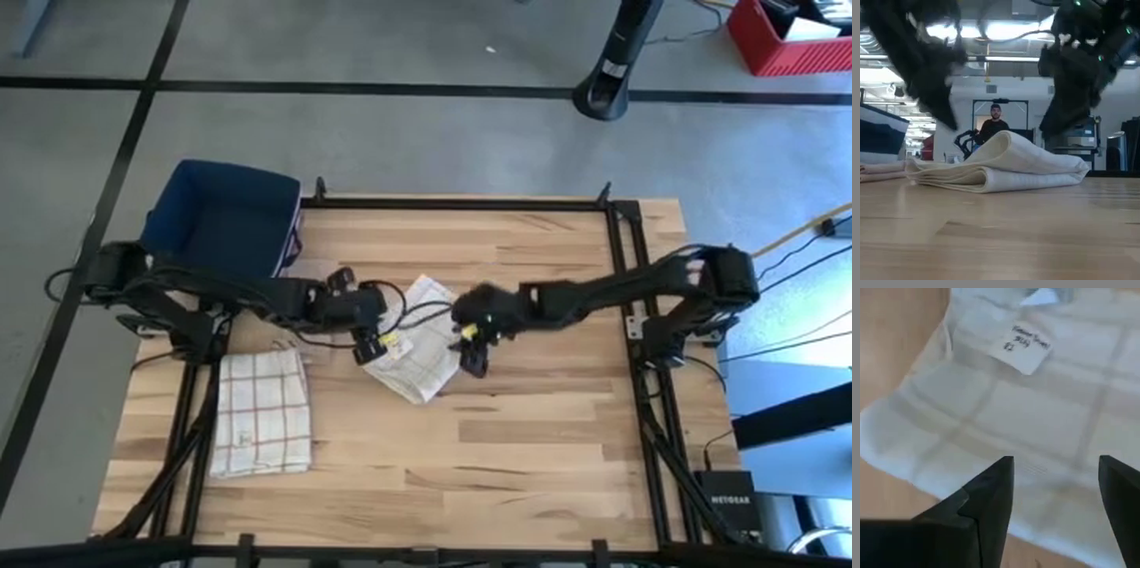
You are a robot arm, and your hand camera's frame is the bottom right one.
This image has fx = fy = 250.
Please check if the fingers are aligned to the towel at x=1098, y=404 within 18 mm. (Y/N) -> N
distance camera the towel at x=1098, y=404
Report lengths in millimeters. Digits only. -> 194
